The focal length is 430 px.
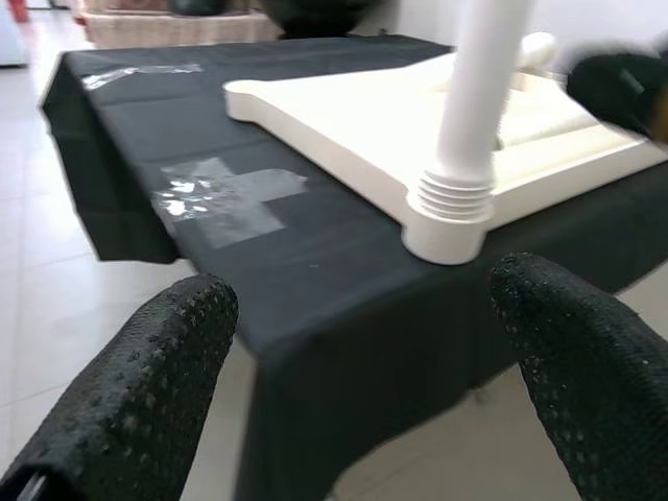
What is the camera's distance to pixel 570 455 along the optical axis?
7.5 centimetres

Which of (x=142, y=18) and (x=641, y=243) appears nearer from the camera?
(x=641, y=243)

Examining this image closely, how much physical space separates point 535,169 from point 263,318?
253mm

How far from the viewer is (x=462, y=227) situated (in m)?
0.26

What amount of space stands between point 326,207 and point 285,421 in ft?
0.54

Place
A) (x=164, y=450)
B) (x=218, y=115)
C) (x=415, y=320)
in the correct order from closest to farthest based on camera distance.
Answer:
(x=164, y=450) < (x=415, y=320) < (x=218, y=115)

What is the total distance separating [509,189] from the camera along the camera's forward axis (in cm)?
31.2

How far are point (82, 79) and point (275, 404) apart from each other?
603 millimetres

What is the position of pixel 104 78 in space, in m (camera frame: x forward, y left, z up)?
(0.609, 0.332, 0.245)

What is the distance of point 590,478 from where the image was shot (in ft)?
0.23

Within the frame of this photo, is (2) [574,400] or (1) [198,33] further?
(1) [198,33]

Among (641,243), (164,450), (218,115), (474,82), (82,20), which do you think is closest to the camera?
(164,450)

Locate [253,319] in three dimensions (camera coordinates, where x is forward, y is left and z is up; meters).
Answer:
(0.232, 0.046, -0.038)

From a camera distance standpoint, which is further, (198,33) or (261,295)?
(198,33)

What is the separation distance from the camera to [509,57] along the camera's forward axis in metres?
0.22

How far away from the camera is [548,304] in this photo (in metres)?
0.08

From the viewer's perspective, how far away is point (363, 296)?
25.1cm

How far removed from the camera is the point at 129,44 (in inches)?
48.65

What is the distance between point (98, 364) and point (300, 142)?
382mm

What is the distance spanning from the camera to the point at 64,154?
81.5 centimetres

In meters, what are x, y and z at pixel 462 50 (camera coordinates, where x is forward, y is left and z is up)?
(0.227, -0.067, 0.106)

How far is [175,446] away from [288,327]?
0.525ft

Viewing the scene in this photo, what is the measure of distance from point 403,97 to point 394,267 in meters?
0.33
